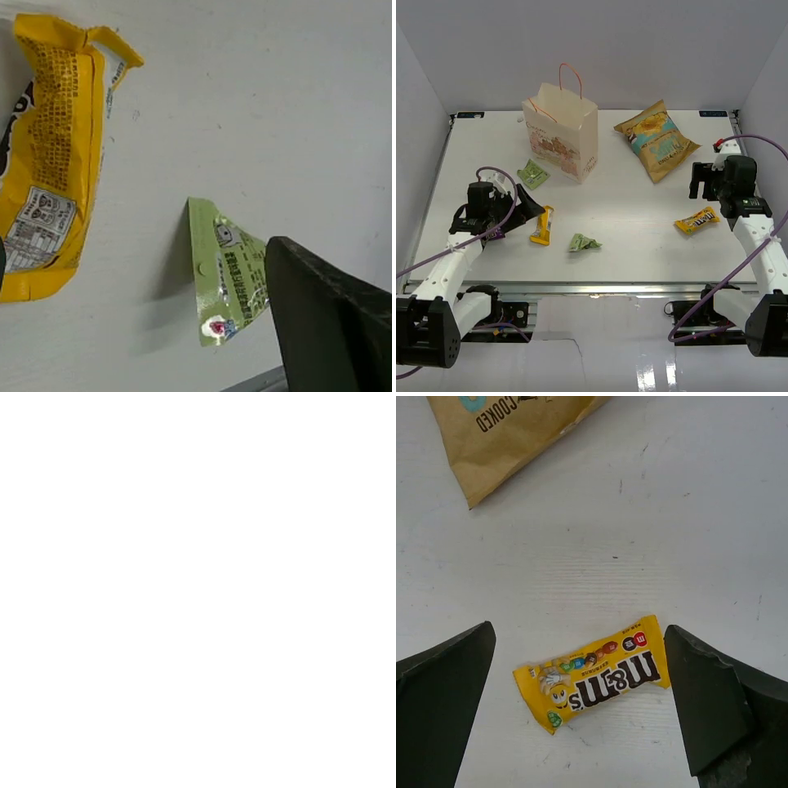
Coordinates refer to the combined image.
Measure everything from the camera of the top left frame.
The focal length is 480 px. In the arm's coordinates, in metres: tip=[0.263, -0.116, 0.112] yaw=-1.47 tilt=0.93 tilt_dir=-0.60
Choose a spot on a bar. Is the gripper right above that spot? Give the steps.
Bar: at (51, 151)
Spot straight below the gripper: (18, 199)
Offset right in the image ≈ 0.010 m
Offset up in the image ≈ 0.022 m
Image right, in the arm's axes = (cos(yaw), sin(yaw)) = (cos(-1.47), sin(-1.47)) = (0.101, -0.995)
Image up, in the arm's axes = (-sin(yaw), cos(yaw)) = (0.995, 0.101)
Move = offset right × image right + offset up × image up = 0.010 × (0.101, -0.995) + 0.022 × (0.995, 0.101) = (0.023, -0.008) m
Target = tip + move = (0.263, -0.116) + (0.023, -0.008) = (0.286, -0.124) m
Distance to move = √(0.023² + (-0.008)²) = 0.024 m
Lined up (within 0.02 m)? 0.024 ≥ 0.02, so no
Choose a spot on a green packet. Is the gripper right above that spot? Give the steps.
Green packet: at (225, 267)
Spot straight below the gripper: (18, 199)
Offset right in the image ≈ 0.126 m
Offset up in the image ≈ -0.061 m
Image right, in the arm's axes = (cos(yaw), sin(yaw)) = (cos(-1.47), sin(-1.47)) = (0.101, -0.995)
Image up, in the arm's axes = (-sin(yaw), cos(yaw)) = (0.995, 0.101)
Move = offset right × image right + offset up × image up = 0.126 × (0.101, -0.995) + (-0.061) × (0.995, 0.101) = (-0.048, -0.132) m
Target = tip + move = (0.263, -0.116) + (-0.048, -0.132) = (0.215, -0.248) m
Distance to move = √((-0.048)² + (-0.132)²) = 0.140 m
Lined up (within 0.02 m)? 0.140 ≥ 0.02, so no
